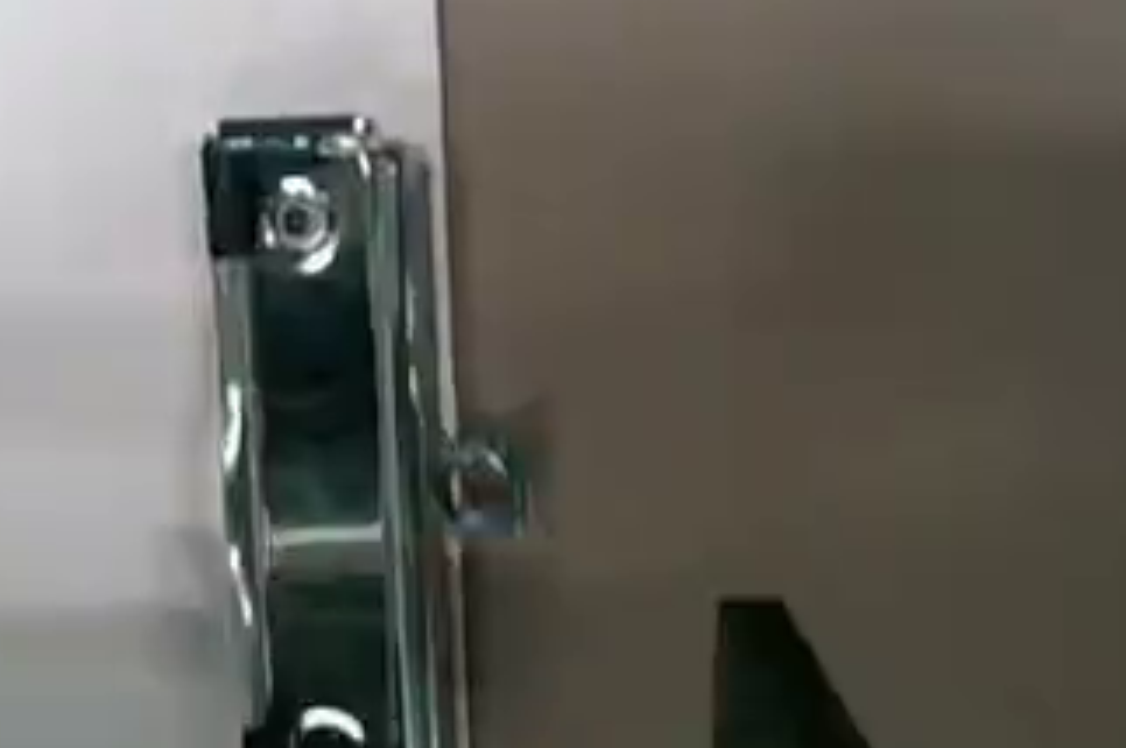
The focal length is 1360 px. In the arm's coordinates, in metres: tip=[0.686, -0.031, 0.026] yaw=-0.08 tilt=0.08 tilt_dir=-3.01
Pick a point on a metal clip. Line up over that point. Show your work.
Metal clip: pixel (347, 491)
Spot straight below the gripper: (342, 569)
Gap right in the image ~ 0.001 m
Gap up in the image ~ 0.011 m
Image right, in the arm's axes = (cos(yaw), sin(yaw)) = (cos(-0.08), sin(-0.08)) = (0.997, -0.080)
Image up, in the arm's axes = (-sin(yaw), cos(yaw)) = (0.080, 0.997)
Move = gap right * image right + gap up * image up = 0.001 * (0.997, -0.080) + 0.011 * (0.080, 0.997) = (0.002, 0.011) m
Goal = tip + move = (0.686, -0.031) + (0.002, 0.011) = (0.688, -0.020) m
Length of the move = sqrt(0.002**2 + 0.011**2) = 0.011 m
Lined up to begin with (within 0.02 m)? 0.011 < 0.02, so yes
